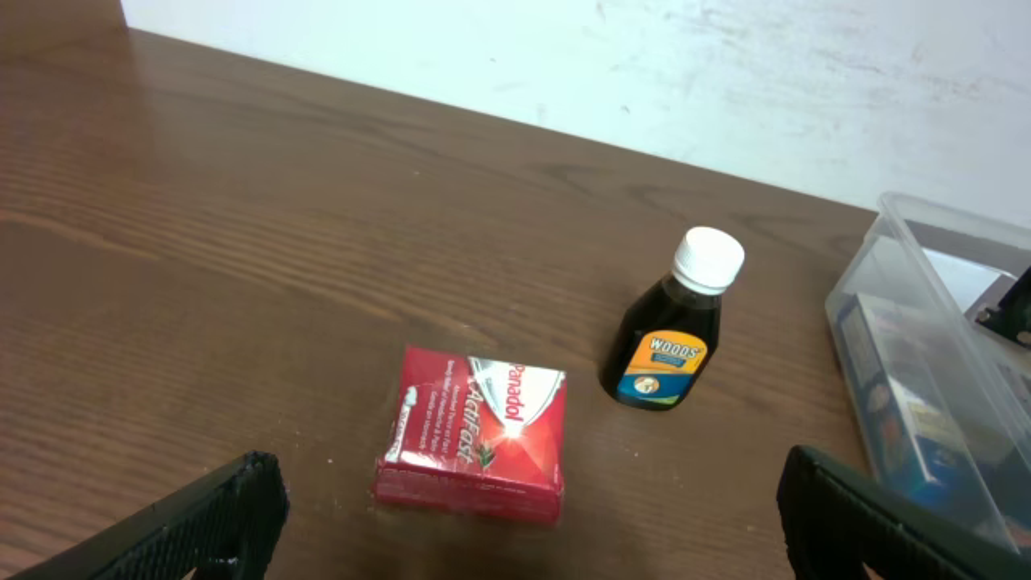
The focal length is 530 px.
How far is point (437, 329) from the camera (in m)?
0.331
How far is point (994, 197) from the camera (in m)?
0.563
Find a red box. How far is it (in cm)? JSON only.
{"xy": [476, 434], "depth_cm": 23.9}
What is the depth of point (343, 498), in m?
0.239
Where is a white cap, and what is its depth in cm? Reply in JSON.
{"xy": [708, 260], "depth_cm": 24.9}
